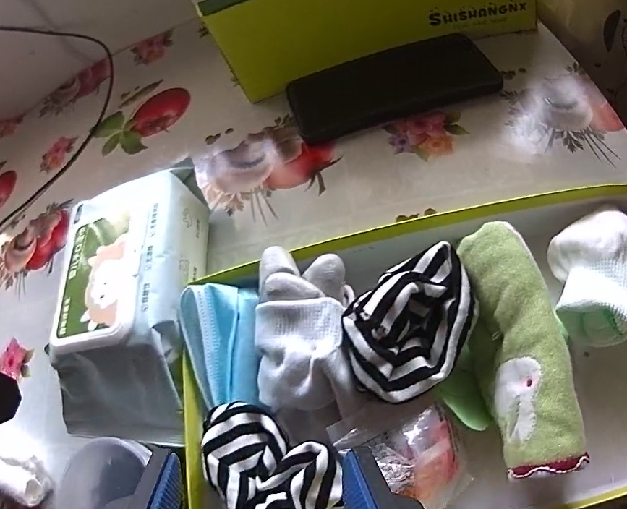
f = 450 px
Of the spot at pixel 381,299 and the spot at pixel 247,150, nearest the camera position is the spot at pixel 381,299.
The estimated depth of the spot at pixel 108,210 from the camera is 26.6 centimeters.
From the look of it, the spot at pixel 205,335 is 22.9 centimeters from the camera.
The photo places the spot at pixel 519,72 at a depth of 31.5 centimeters.
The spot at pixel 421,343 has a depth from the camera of 19.5 centimeters.
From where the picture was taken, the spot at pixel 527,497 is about 17.9 centimeters away.
